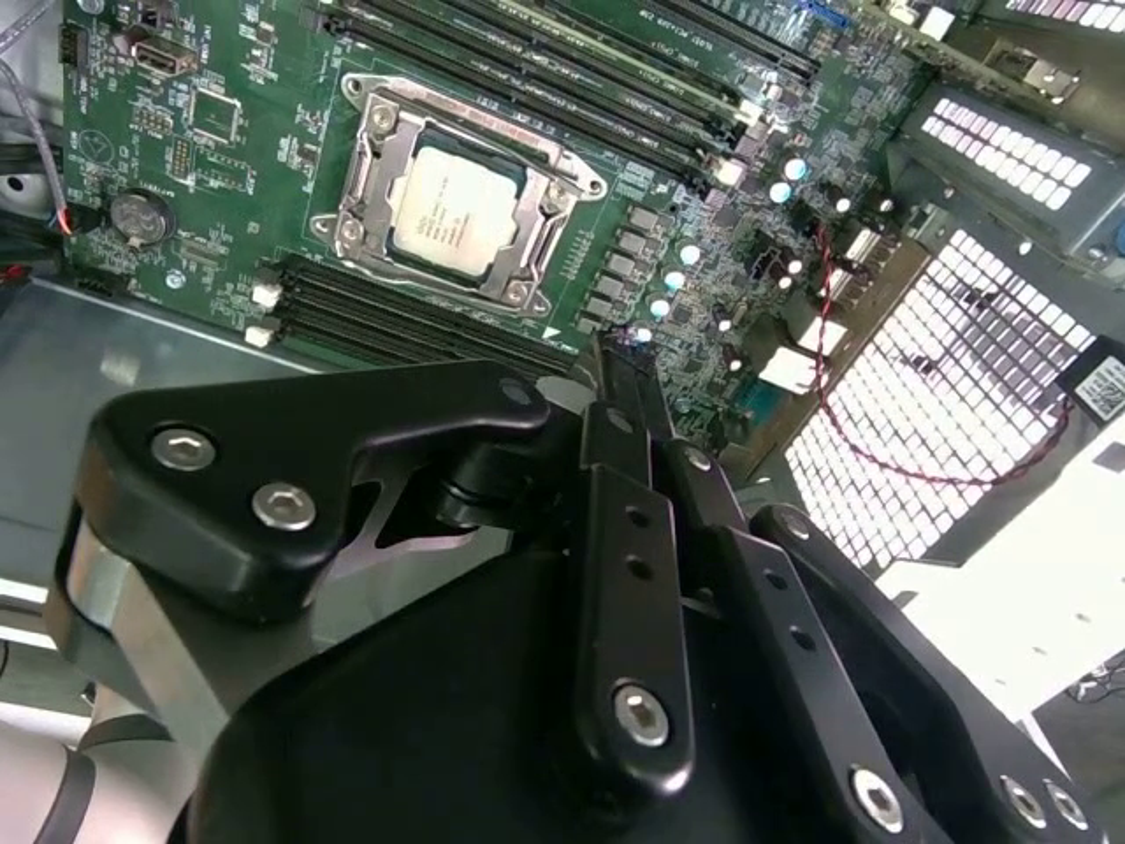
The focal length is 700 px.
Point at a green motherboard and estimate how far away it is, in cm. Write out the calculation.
Location: (348, 183)
Edge pixels: (72, 219), (832, 219)
Span in the image = 832 − 72 = 760 px
Real span ≈ 29.7 cm
Depth = focal length × real span / span in the image = 700 × 29.7 / 760 = 27.4 cm
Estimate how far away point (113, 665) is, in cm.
8.1
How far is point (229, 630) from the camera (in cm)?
7.1
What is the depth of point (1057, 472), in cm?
16.5
